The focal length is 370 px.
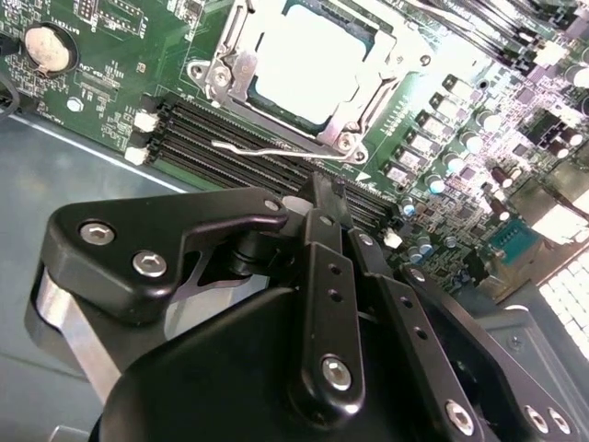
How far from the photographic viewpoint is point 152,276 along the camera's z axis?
6.9 cm

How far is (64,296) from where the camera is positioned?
0.230 ft

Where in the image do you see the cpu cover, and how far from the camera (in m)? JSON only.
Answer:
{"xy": [235, 55], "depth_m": 0.168}

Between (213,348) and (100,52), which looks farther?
(100,52)

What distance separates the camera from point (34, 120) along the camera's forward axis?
192 mm

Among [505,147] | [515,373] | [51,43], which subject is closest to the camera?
[515,373]

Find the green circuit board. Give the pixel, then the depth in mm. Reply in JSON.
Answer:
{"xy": [111, 92], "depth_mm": 186}

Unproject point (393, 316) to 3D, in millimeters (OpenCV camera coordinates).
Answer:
(24, 23, 86)

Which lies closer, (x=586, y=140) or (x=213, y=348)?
(x=213, y=348)

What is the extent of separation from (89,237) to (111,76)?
14.4 centimetres

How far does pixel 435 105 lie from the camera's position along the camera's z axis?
17.7 centimetres

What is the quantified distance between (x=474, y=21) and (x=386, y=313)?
142 millimetres

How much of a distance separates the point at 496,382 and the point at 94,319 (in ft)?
0.295

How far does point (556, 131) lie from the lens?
0.176 meters

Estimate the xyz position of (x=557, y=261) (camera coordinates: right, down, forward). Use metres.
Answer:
(0.141, 0.023, 0.193)

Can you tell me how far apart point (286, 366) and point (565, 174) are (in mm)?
194

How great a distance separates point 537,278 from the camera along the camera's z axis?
0.199m

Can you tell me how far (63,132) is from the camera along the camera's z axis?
0.646 ft

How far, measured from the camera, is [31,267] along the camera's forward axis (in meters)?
0.134
